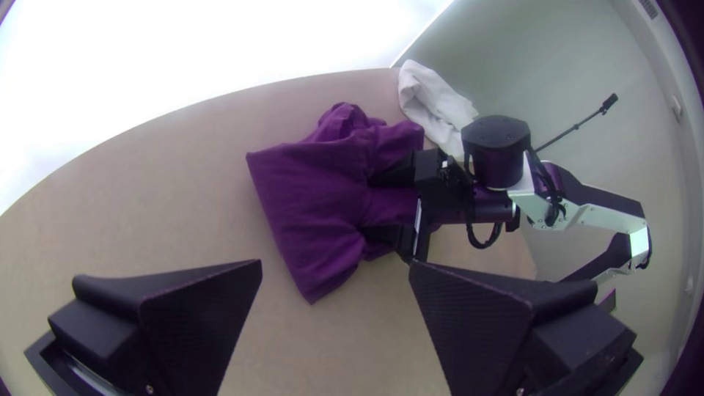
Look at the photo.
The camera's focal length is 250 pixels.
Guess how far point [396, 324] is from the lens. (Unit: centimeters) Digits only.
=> 32.3
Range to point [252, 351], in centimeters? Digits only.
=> 23.2
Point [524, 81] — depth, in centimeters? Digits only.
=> 119.4
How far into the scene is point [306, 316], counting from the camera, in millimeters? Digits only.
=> 275
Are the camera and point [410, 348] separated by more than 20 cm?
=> yep
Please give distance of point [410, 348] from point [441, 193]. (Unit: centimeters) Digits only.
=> 23.2
